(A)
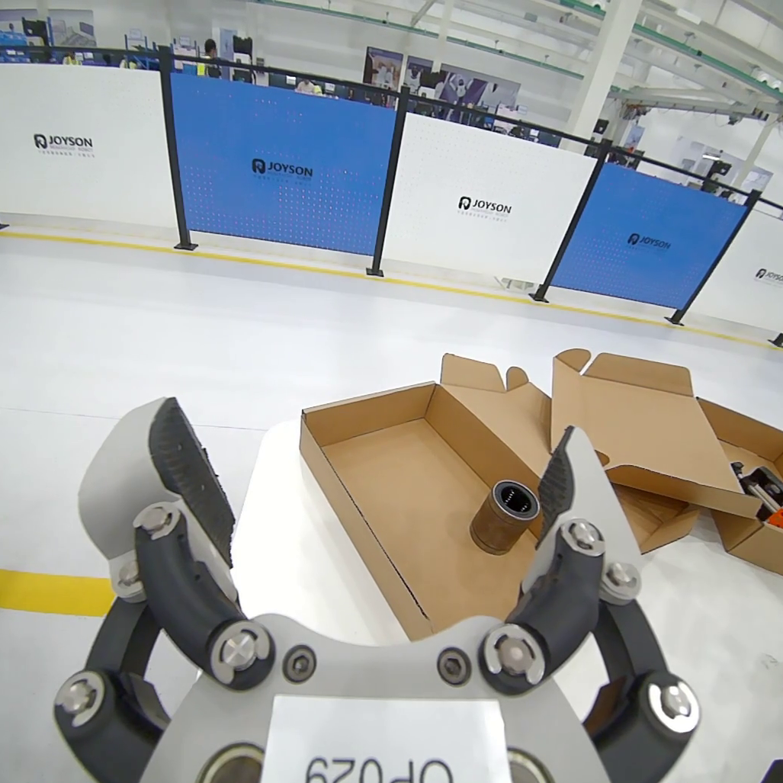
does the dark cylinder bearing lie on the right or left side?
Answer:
right
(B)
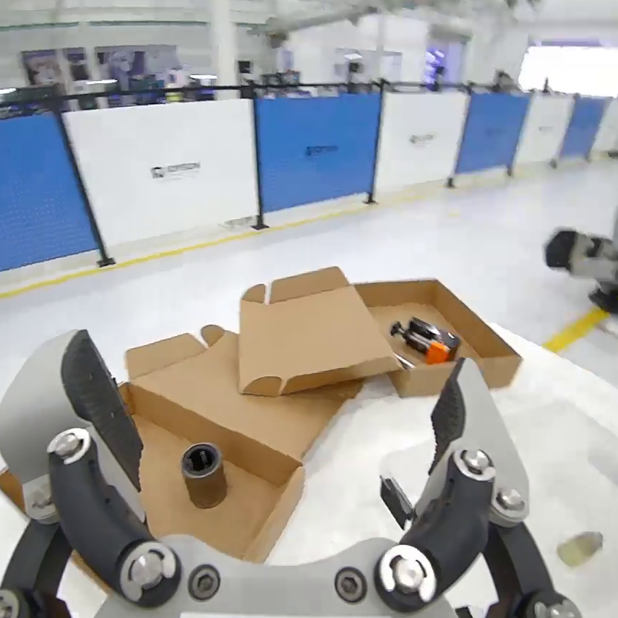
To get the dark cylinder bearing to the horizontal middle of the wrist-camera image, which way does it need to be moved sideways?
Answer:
right
